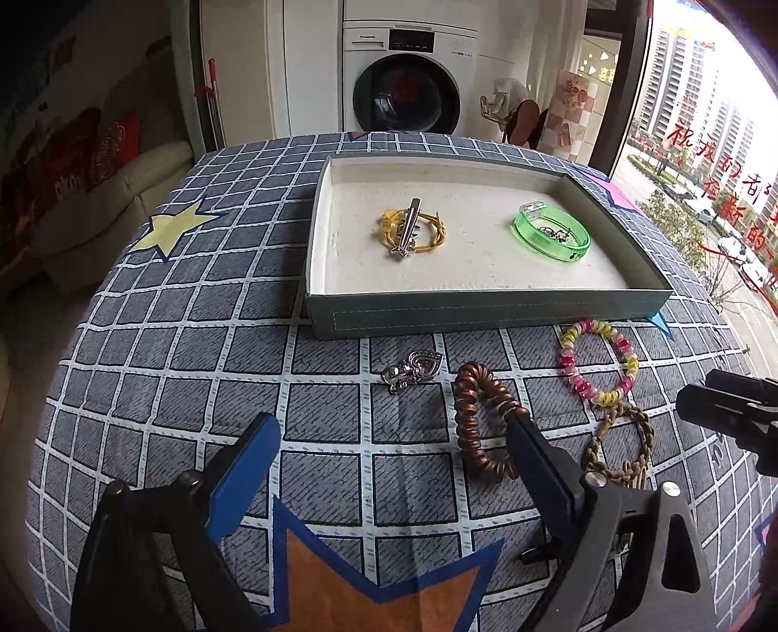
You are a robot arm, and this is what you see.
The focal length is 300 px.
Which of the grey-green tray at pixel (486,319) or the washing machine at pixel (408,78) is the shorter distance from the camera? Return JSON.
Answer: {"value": "grey-green tray"}
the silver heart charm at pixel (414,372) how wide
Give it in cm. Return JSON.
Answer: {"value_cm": 1.6}
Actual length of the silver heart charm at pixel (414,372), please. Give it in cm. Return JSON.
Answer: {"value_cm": 3.4}
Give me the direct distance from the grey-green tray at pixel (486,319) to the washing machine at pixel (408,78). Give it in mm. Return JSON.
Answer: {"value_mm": 1287}
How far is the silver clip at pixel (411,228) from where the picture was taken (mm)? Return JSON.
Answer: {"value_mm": 219}
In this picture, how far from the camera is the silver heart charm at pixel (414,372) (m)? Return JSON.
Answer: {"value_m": 0.155}
